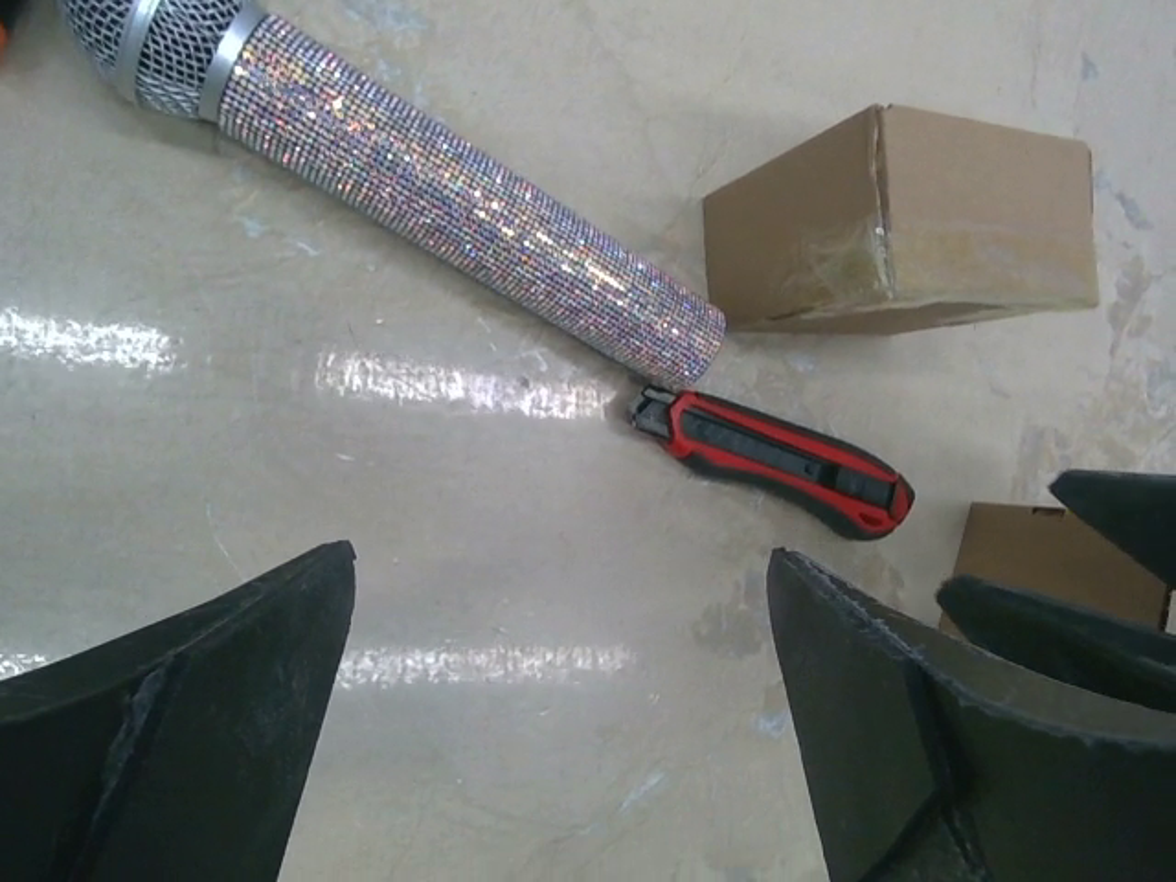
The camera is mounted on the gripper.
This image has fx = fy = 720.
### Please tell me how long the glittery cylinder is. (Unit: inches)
7.1

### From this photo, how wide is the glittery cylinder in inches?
1.5

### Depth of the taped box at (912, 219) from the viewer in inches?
9.1

